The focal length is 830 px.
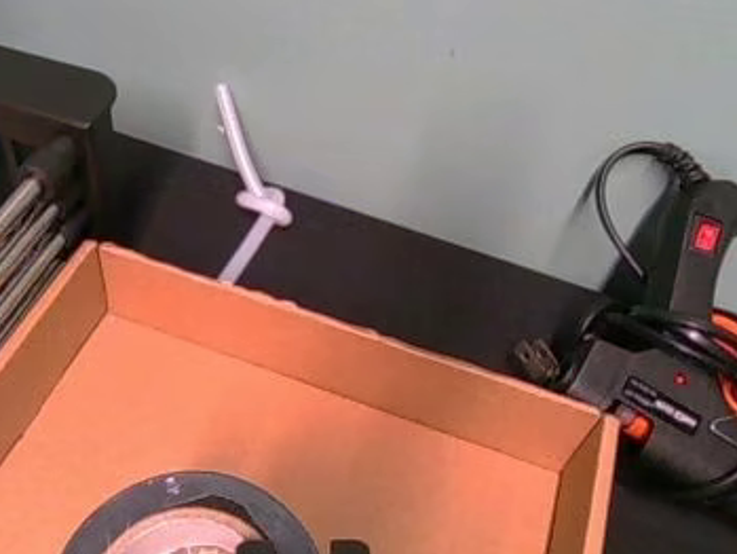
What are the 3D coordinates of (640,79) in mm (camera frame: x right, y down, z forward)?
(98, -72, 318)

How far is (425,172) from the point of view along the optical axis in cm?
37.9

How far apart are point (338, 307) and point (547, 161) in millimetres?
105

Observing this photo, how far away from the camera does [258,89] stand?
14.92 inches

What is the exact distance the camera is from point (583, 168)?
1.153 ft

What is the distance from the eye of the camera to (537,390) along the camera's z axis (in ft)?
0.947

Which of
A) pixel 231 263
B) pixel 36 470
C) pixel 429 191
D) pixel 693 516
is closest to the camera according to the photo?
pixel 36 470

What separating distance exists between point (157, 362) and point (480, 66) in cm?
17.2

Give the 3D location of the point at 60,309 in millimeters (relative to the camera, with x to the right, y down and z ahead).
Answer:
(-112, 12, 292)

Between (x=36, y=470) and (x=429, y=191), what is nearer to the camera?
(x=36, y=470)

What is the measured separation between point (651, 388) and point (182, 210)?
0.215 m

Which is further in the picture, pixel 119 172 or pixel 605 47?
pixel 119 172

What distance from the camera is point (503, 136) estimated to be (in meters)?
0.353

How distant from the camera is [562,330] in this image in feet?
1.182

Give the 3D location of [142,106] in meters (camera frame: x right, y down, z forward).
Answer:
(-0.113, -0.085, 0.410)

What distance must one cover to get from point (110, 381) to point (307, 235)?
116 mm

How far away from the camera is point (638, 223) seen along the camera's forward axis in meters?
0.360

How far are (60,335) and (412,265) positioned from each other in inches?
6.20

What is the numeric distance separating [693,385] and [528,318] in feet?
0.265

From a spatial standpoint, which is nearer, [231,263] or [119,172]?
[231,263]

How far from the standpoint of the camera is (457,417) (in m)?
0.308

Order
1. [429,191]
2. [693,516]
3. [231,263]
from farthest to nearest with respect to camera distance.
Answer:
[429,191] > [231,263] > [693,516]

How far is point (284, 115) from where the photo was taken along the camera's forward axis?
0.383 m
